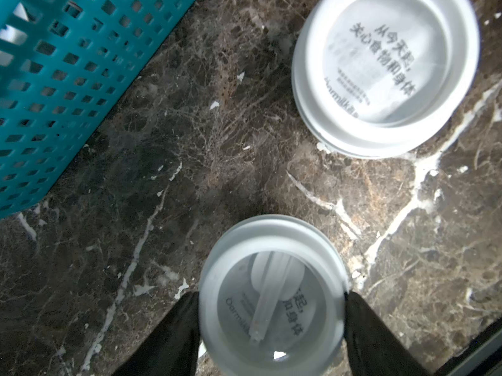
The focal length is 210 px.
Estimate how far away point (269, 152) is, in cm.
16.4
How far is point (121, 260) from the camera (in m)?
0.179
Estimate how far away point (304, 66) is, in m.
0.084
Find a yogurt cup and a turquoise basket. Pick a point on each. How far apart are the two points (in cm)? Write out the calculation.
Yogurt cup: pixel (298, 347), depth ~ 9.1 cm
Turquoise basket: pixel (63, 52), depth ~ 10.6 cm
Difference across the image ~ 17.2 cm
Depth difference = 10.6 - 9.1 = 1.5 cm
Total distance = sqrt(difference across the image**2 + depth difference**2) = sqrt(17.2**2 + 1.5**2) = 17.3 cm
